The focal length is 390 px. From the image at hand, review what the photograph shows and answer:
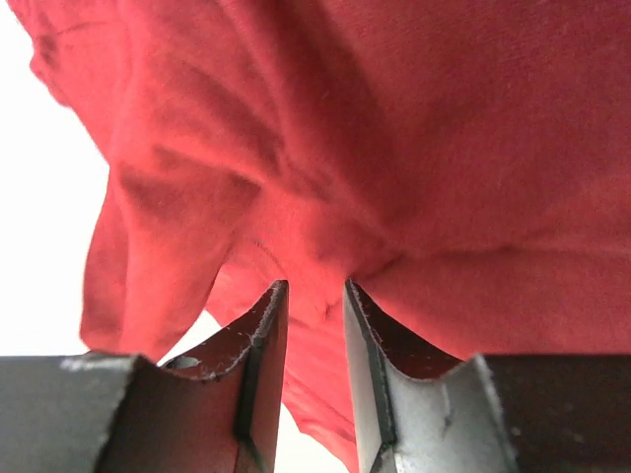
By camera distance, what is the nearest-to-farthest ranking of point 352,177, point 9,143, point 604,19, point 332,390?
point 604,19
point 352,177
point 332,390
point 9,143

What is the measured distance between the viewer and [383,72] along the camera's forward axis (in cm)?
8.4

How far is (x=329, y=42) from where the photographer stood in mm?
87

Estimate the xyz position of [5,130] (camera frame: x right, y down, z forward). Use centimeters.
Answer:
(-33.2, -11.6, 40.3)

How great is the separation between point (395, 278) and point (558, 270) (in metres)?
0.053

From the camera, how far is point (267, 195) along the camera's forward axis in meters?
0.153

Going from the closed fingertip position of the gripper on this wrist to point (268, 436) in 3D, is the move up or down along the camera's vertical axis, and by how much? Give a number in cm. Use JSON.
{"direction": "down", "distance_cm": 2.9}

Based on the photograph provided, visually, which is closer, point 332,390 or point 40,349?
point 332,390

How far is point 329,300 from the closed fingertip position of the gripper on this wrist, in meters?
0.027

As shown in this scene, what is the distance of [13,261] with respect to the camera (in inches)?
16.29

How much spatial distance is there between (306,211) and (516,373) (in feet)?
0.363

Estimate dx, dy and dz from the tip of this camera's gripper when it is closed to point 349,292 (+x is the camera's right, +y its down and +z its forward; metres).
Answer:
(0.012, -0.001, -0.013)

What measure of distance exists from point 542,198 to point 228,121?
0.292 ft

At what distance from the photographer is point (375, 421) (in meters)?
0.073

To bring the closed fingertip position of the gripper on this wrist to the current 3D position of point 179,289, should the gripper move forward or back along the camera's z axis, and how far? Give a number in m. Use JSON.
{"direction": "forward", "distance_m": 0.027}

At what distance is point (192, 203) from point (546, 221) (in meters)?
0.117

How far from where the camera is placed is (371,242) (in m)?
0.126

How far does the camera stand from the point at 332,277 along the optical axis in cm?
15.4

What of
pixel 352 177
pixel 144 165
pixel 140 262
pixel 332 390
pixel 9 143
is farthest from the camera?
pixel 9 143

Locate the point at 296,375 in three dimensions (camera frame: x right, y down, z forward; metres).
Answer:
(-0.018, 0.104, 0.296)

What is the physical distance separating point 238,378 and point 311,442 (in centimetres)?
37.4

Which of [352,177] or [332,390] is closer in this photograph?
[352,177]

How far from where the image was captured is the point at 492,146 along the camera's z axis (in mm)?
79

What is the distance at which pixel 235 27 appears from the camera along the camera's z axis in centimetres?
9.9

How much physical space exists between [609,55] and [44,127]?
1.672ft

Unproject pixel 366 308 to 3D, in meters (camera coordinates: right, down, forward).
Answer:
(0.014, 0.020, 0.113)
